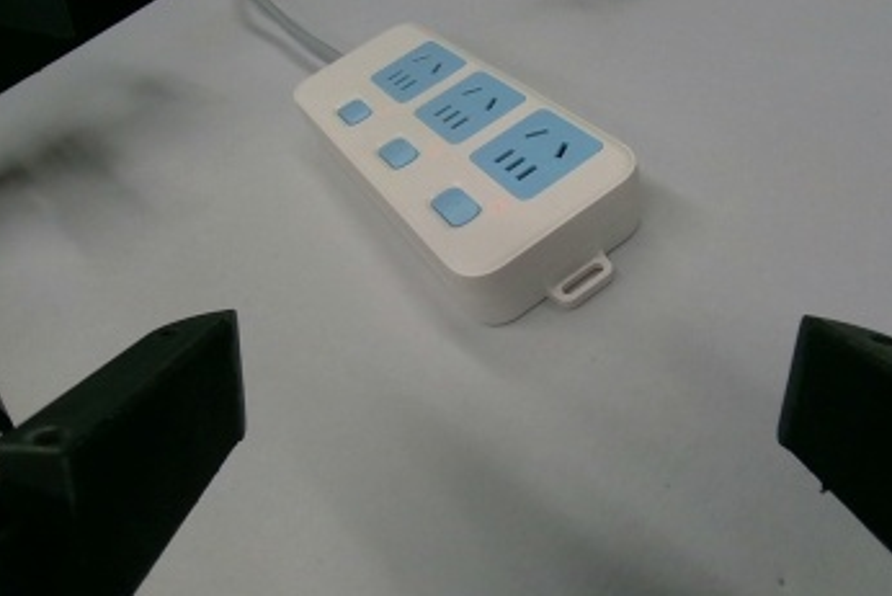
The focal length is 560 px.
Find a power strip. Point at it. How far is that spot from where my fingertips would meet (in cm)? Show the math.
Where the fingertips would meet: pixel (497, 318), depth ≈ 11.2 cm
Power strip: pixel (501, 181), depth ≈ 18.5 cm
Ahead = object depth − fingertip depth = 18.5 − 11.2 = 7.3 cm
Right of the fingertips ≈ 0.7 cm
Down from the fingertips ≈ -4.1 cm
Distance = √(ahead² + right² + down²) = √(7.3² + 0.7² + (-4.1)²) = 8.4 cm
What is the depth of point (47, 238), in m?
0.309
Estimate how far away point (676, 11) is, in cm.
26.4
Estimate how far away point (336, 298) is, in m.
0.216
